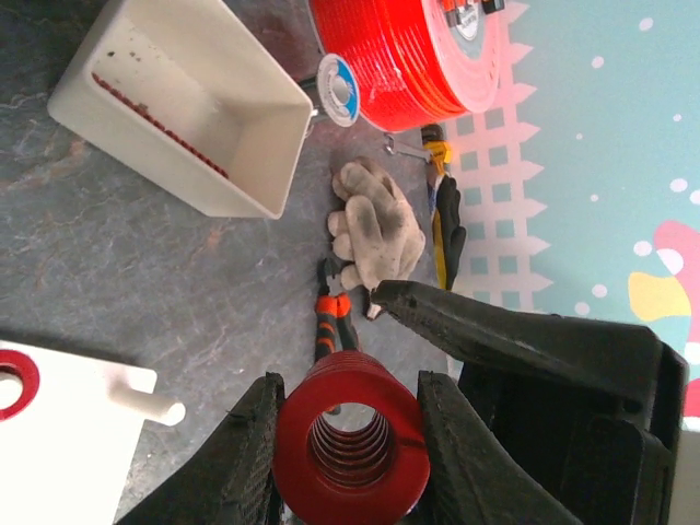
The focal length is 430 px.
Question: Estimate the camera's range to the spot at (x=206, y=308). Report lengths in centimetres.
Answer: 33.3 cm.

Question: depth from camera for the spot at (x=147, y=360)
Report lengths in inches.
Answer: 11.5 in.

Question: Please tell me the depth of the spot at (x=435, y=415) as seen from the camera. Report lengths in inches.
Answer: 3.0 in.

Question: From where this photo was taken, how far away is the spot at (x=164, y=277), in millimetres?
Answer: 307 mm.

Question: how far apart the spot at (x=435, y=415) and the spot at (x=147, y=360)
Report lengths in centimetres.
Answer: 26.9 cm.

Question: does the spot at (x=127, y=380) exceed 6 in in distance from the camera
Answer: Yep.

